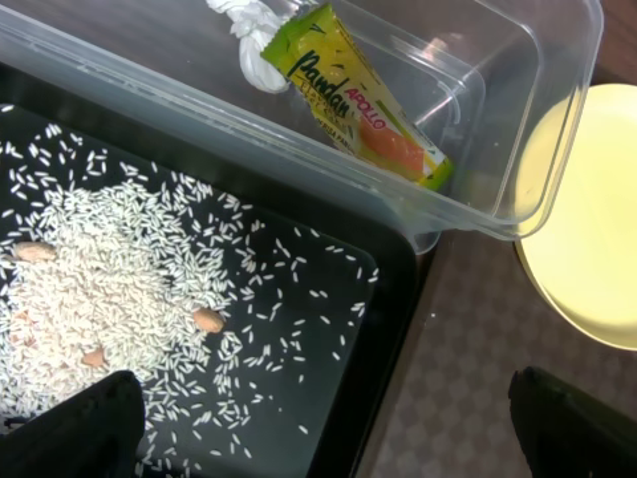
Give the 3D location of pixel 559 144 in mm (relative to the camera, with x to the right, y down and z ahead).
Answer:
(110, -43, 193)

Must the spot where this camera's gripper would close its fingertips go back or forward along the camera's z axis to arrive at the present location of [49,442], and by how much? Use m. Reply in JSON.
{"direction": "back", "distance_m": 0.030}

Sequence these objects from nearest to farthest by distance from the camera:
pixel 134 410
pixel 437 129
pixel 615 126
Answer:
pixel 134 410 < pixel 437 129 < pixel 615 126

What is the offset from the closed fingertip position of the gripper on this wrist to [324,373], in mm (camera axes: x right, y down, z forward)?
(4, 49, 168)

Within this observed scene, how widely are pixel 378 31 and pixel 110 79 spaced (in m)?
0.184

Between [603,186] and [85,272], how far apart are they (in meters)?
0.352

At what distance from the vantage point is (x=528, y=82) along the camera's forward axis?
0.234 metres

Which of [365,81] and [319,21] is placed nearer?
[319,21]

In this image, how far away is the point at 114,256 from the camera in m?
0.248

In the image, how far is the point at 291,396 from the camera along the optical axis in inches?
10.17

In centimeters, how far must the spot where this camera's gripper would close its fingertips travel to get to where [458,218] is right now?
11.2

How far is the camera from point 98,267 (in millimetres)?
245

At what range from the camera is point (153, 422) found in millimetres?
243

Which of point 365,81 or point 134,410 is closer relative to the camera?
point 134,410

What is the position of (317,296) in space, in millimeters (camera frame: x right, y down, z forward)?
(0, 36, 267)

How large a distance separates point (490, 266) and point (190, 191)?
20.2 centimetres

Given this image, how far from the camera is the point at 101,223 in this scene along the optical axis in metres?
0.248

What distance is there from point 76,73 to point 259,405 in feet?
0.645

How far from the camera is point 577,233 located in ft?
0.990

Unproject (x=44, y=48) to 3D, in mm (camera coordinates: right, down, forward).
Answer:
(-108, -75, 169)

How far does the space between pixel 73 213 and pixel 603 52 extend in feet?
1.297

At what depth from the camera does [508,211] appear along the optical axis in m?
0.190

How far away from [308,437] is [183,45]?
9.89 inches

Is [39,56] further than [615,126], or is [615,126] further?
[615,126]

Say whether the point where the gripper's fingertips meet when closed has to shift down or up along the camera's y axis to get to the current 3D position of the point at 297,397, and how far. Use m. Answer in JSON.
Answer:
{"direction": "down", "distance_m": 0.062}

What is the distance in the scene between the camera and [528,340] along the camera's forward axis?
11.48 inches

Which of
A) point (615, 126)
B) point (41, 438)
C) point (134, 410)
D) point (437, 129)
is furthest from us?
point (615, 126)
